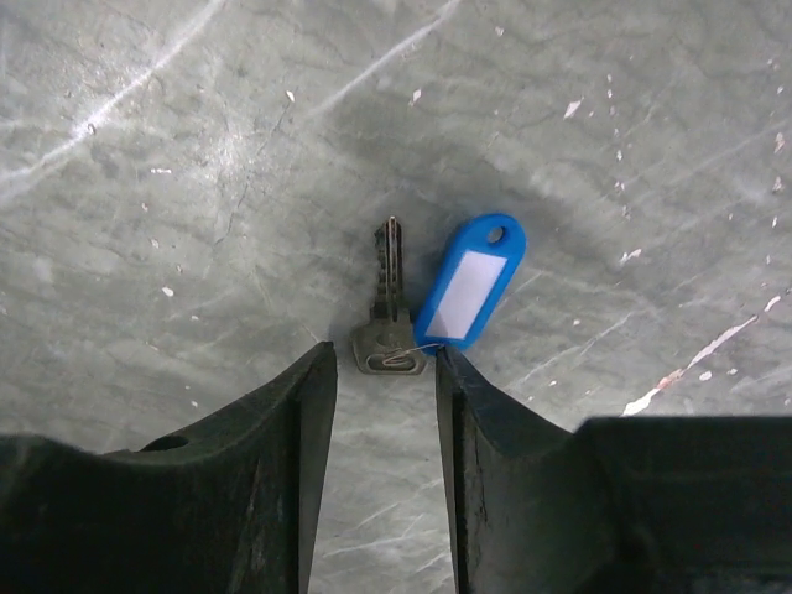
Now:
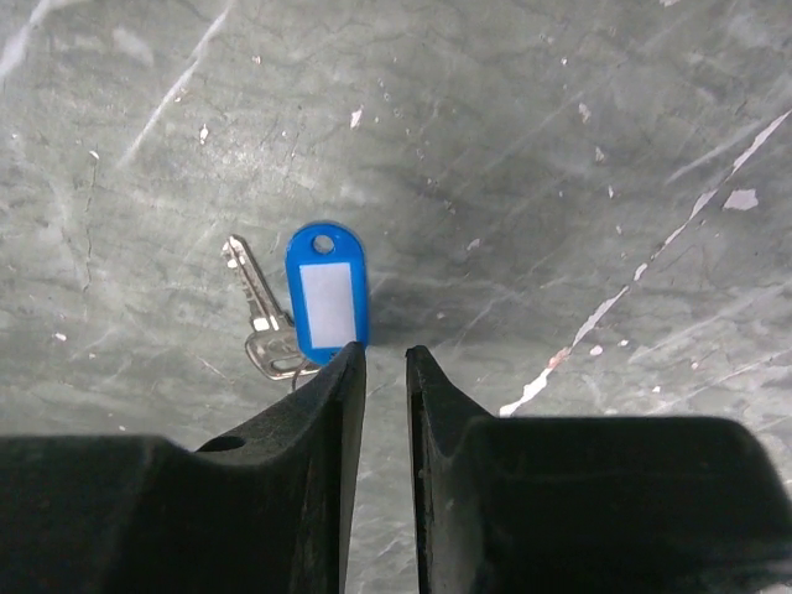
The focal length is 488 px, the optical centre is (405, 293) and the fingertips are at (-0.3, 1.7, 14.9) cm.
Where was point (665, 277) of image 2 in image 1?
[790, 312]
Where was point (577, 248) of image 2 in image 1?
[725, 271]
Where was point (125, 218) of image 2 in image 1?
[296, 171]
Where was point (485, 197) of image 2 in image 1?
[662, 209]
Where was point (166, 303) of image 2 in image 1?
[302, 270]
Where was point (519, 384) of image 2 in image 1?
[623, 401]
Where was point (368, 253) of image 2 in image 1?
[531, 248]
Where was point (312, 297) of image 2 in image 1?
[460, 287]
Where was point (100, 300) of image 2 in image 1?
[230, 256]
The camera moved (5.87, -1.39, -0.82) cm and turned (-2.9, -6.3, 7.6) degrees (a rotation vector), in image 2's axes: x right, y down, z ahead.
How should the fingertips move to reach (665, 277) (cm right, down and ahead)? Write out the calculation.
Same point in image 1: (790, 312)
Lens distortion: small
With the camera's turn undone = (790, 312) rotated by (2.9, 6.3, -7.6) degrees = (884, 228)
Shift in x = 884 - 665 = 219 px
Pixels from centre = 884 - 405 = 479 px
Depth = (focal length × move right - pixels from centre × move ahead) / shift = (488 × 5.87 - 479 × (-0.82)) / 219 = (2864.56 - (-392.78)) / 219 = 3257.34 / 219 = 14.9 cm
Right of the camera = (x - centre x) × depth / focal length = (665 - 405) × 14.9 / 488 = 7.9 cm
Down from the camera = (y - centre y) × depth / focal length = (277 - 293) × 14.9 / 488 = -0.5 cm
Offset = (right, down, depth) - fingertips = (7.9, -0.5, 14.9) - (-0.3, 1.7, 14.9) = (8.2, -2.2, 0.0) cm
Would the fingertips close on that exact spot? no
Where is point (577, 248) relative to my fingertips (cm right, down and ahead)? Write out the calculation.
Same point in image 1: (725, 271)
Lens distortion: small
With the camera's turn undone = (725, 271) rotated by (2.9, 6.3, -7.6) degrees = (802, 193)
Shift in x = 802 - 577 = 225 px
Pixels from centre = 802 - 405 = 397 px
Depth = (focal length × move right - pixels from centre × move ahead) / shift = (488 × 5.87 - 397 × (-0.82)) / 225 = (2864.56 - (-325.54)) / 225 = 3190.1 / 225 = 14.2 cm
Right of the camera = (x - centre x) × depth / focal length = (577 - 405) × 14.2 / 488 = 5.0 cm
Down from the camera = (y - centre y) × depth / focal length = (248 - 293) × 14.2 / 488 = -1.3 cm
Offset = (right, down, depth) - fingertips = (5.0, -1.3, 14.2) - (-0.3, 1.7, 14.9) = (5.3, -3.0, -0.7) cm
Would the fingertips close on that exact spot? no
